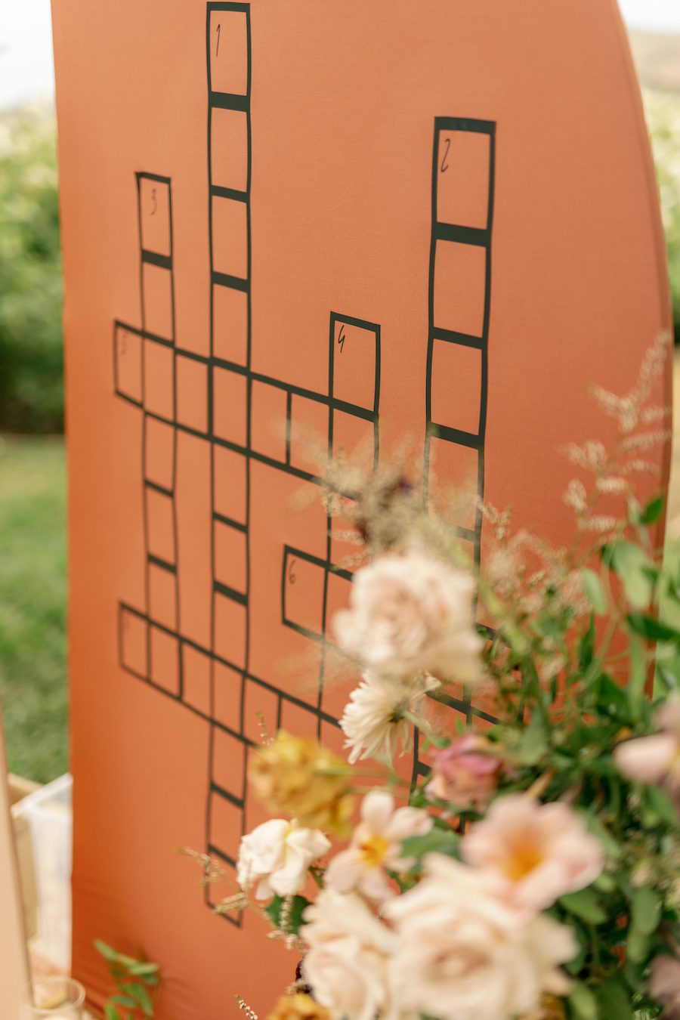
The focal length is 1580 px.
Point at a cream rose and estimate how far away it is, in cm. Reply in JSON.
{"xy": [412, 619], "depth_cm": 85.9}
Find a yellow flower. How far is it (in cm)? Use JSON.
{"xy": [303, 783], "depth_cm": 94.1}
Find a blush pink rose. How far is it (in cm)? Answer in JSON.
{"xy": [533, 851], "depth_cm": 85.9}
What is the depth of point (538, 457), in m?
1.27
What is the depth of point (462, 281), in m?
1.29
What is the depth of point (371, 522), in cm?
95.7
